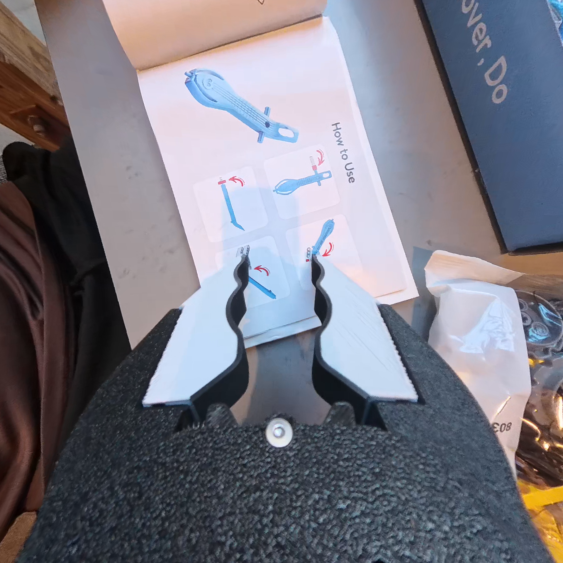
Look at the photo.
Need depth of point (330, 144) from the camera.
156 mm
Of point (268, 250) and point (427, 422), which lies nearer to the camera?
point (427, 422)
Please determine whether point (116, 353) is closer to the camera than point (527, 338).
no
For this image, determine the depth of point (547, 52).
104 mm
I'd like the distance from the camera to point (485, 297).
128 mm
What's the spatial distance between point (485, 297) and point (268, 250)?
125 mm
